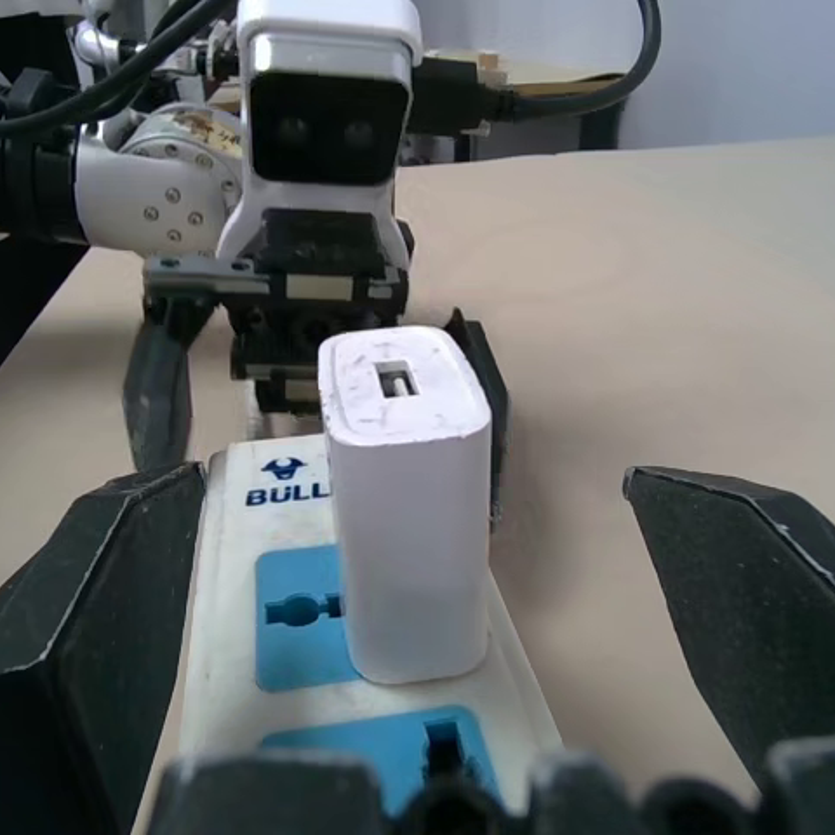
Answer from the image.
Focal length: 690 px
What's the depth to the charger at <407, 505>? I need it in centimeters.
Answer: Looks like 9.0 centimeters.
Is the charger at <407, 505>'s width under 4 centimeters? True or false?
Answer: True
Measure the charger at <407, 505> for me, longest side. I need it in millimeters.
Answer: Best guess, 60 millimeters.
